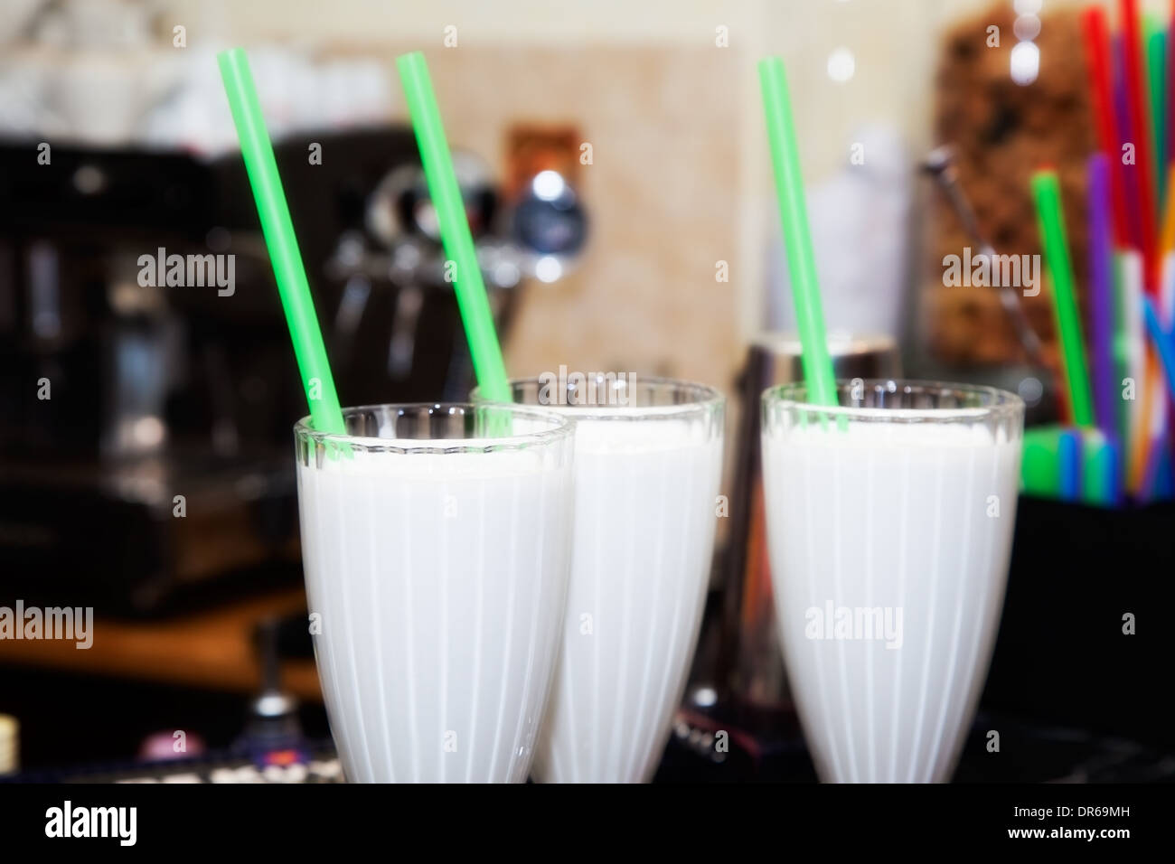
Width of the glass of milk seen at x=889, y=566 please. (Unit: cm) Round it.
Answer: approximately 8 centimetres
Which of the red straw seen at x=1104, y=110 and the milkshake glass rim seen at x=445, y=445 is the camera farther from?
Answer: the red straw
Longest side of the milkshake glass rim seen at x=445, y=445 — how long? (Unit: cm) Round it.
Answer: approximately 8 centimetres
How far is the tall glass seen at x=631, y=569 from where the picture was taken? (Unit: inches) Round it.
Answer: approximately 28 inches
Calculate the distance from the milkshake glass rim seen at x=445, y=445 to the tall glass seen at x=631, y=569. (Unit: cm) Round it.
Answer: approximately 10 centimetres
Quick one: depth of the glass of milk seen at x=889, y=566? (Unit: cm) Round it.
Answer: approximately 71 centimetres
